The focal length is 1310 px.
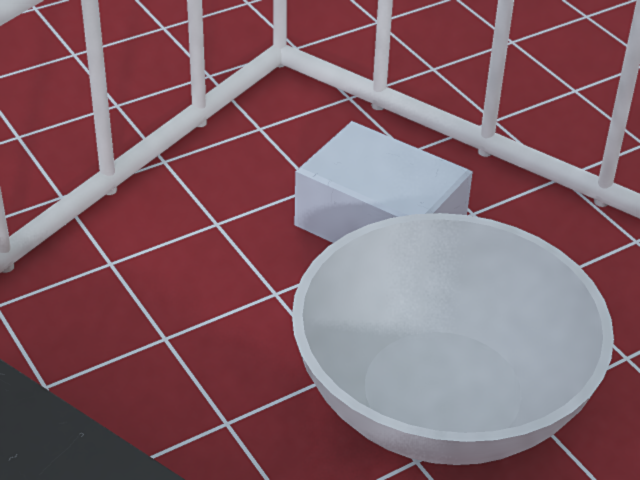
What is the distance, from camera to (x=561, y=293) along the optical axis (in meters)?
0.397

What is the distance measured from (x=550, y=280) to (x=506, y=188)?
81 mm

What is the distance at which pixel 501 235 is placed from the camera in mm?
406

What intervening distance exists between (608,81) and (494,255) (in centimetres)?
14.9

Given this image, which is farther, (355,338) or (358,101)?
(358,101)

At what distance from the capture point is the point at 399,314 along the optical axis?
41.3 centimetres

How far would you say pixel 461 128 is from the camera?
19.19 inches

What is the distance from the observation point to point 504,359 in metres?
0.406

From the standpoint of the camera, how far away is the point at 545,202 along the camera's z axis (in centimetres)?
46.9

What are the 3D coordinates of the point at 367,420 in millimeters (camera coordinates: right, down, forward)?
(13, 48, 349)

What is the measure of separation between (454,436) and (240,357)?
90 mm

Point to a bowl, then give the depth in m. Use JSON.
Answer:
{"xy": [451, 336], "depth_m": 0.413}

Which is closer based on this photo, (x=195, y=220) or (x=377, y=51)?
(x=195, y=220)

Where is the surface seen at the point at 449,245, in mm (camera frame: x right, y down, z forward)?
(41, 2, 412)

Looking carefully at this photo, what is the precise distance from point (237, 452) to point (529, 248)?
10.8 centimetres

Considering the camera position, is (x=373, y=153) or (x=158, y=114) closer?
(x=373, y=153)

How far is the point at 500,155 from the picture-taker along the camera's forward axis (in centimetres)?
48.2

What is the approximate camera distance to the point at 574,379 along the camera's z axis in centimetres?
38.0
